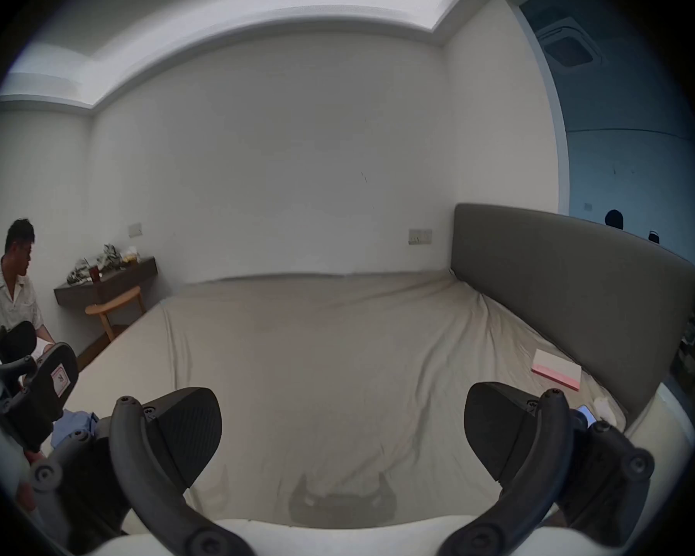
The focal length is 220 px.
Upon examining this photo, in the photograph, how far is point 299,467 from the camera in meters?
0.332

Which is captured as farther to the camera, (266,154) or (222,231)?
(222,231)

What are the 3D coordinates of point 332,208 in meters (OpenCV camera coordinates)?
(-0.093, -0.444, 1.353)

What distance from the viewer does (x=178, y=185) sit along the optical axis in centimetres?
115.5

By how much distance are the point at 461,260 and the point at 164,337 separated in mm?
1744

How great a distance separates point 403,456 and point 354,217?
50.80 inches

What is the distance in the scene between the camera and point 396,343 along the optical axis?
75.0cm

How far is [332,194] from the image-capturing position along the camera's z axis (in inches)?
52.13

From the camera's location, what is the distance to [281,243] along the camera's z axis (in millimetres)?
1390

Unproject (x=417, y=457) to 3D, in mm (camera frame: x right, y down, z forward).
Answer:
(154, 378, 348)

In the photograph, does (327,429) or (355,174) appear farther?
(355,174)

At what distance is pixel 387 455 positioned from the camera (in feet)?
1.191

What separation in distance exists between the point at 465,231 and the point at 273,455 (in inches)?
58.67

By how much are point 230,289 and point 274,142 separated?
971 mm

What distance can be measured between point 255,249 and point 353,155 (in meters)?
0.889

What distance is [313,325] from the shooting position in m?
0.872

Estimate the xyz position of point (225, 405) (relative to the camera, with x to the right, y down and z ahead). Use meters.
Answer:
(-0.327, 0.345, 0.466)

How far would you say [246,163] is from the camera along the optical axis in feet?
3.908

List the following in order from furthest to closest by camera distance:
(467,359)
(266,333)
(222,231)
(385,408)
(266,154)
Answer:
(222,231)
(266,154)
(266,333)
(467,359)
(385,408)

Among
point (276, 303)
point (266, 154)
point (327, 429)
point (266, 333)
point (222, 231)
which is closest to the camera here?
point (327, 429)

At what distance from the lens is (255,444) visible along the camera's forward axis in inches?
14.70

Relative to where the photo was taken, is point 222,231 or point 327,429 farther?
point 222,231

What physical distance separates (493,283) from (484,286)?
8.3 cm
